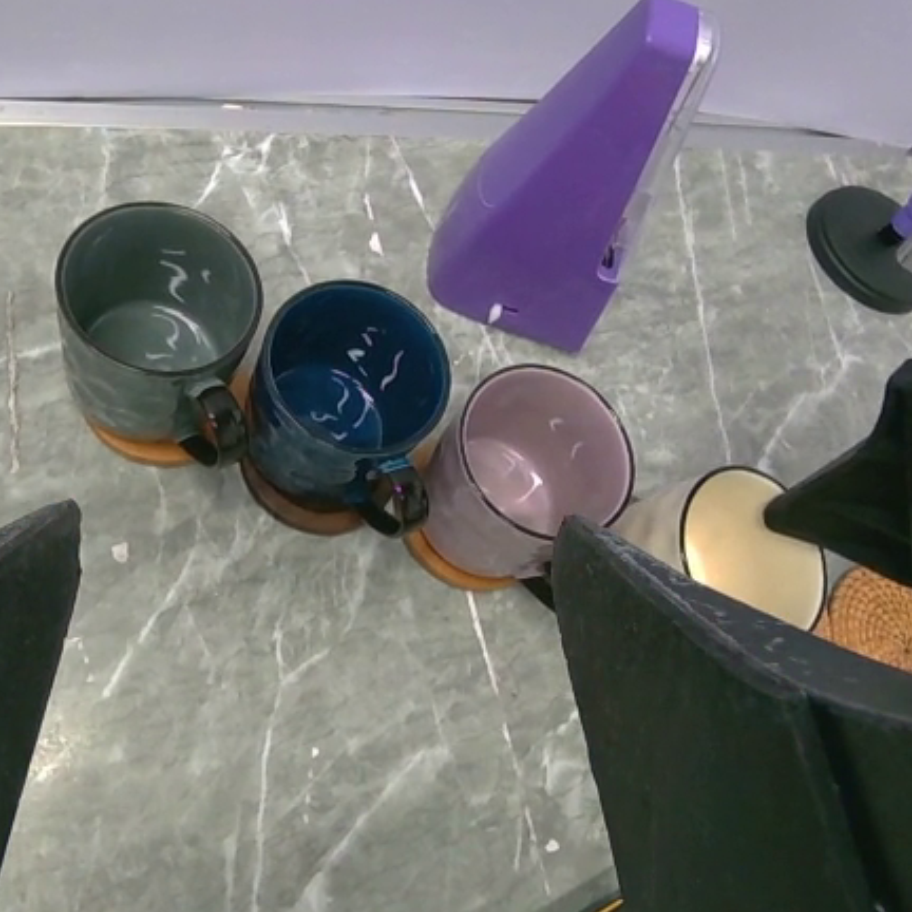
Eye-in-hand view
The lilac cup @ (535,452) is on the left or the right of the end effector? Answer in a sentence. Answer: Compared with the jaws, the lilac cup @ (535,452) is off to the right.
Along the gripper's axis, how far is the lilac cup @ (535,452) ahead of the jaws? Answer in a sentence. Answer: The along-axis distance from the fingertips to the lilac cup @ (535,452) works out to 7.6 inches.
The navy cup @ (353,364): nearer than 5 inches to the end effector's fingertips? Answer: nope
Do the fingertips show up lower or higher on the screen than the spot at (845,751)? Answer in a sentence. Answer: In the shot, the fingertips appear higher than the spot at (845,751).
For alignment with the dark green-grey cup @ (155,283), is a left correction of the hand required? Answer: yep
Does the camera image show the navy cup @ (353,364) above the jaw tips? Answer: Yep.
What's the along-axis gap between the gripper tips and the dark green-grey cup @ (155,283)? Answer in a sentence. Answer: In the pointing direction, the distance still to close between the jaws and the dark green-grey cup @ (155,283) is 9.5 inches.
